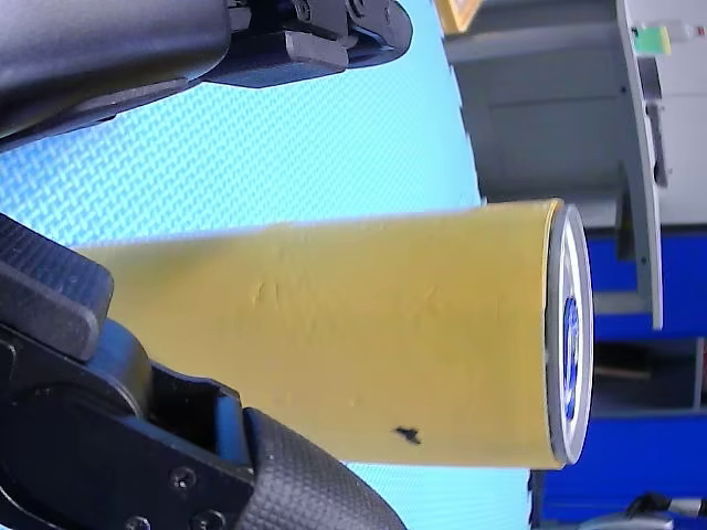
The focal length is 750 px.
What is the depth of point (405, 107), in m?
0.460
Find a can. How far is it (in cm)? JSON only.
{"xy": [365, 331], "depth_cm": 14.9}
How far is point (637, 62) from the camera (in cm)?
153.9
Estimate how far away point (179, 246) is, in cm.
18.0
